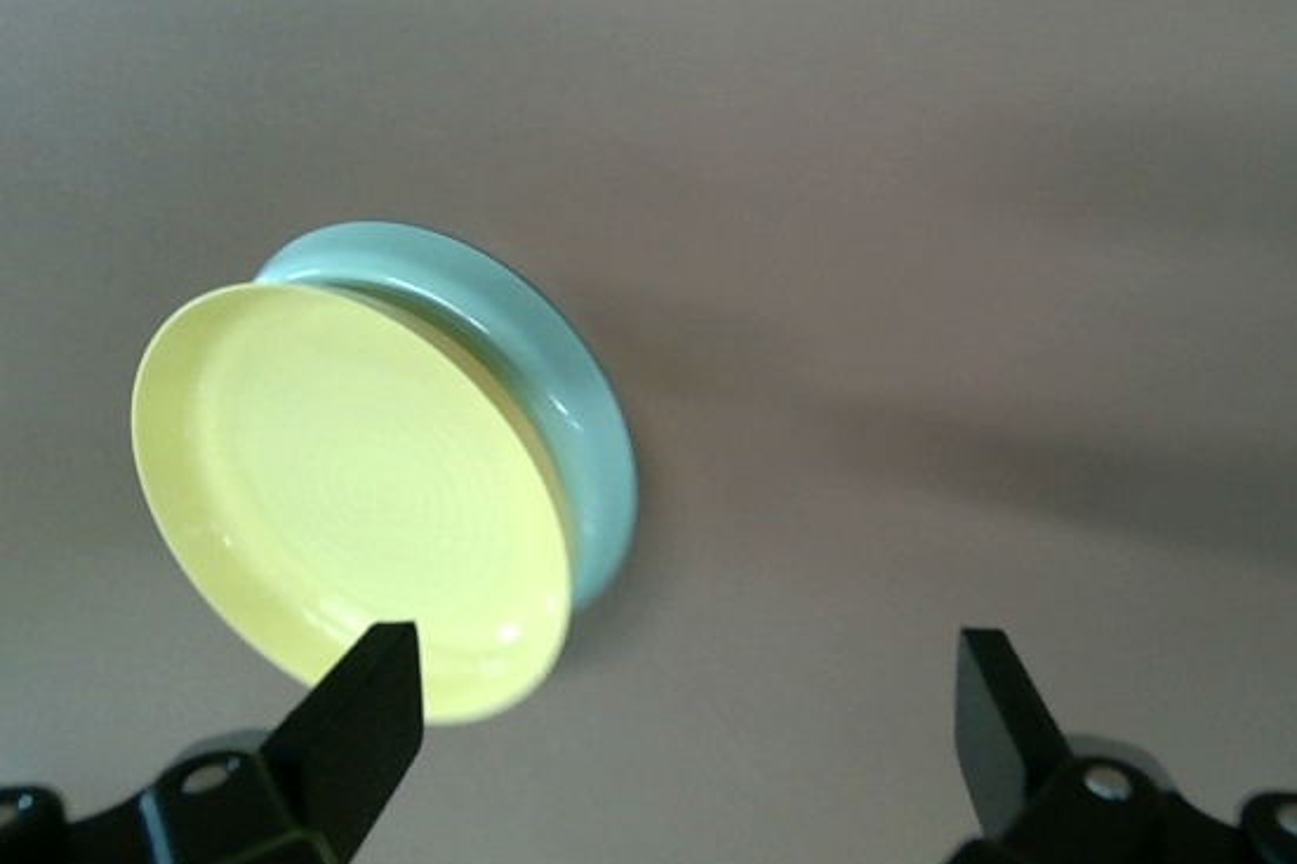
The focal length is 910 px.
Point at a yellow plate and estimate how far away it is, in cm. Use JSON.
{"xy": [342, 479], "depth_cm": 34.8}
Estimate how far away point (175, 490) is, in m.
0.353
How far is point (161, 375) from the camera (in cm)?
33.1
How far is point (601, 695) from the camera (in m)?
0.370
